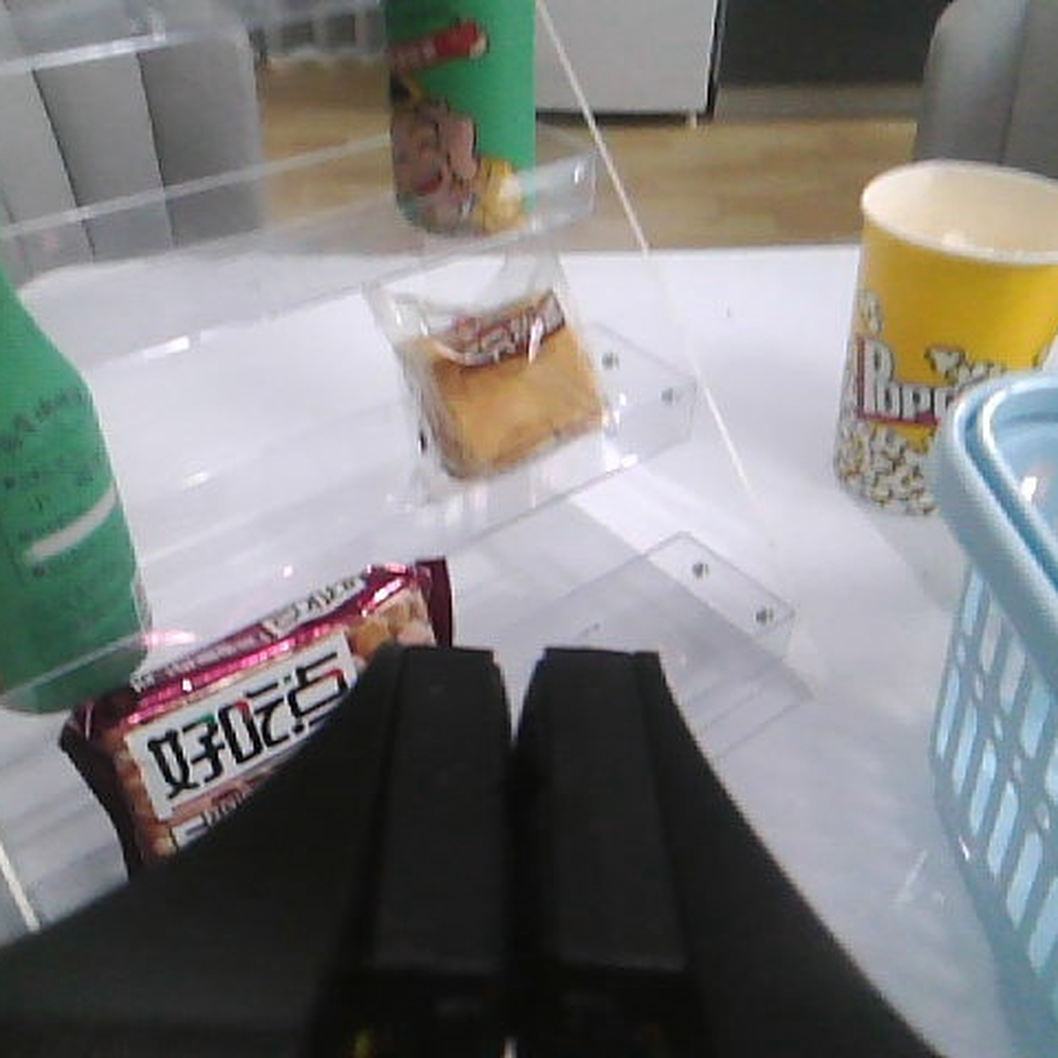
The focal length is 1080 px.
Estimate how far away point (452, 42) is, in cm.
43.6
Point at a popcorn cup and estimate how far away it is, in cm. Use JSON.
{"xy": [1010, 258], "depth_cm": 50.9}
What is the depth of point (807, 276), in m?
0.88
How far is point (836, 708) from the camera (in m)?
0.52
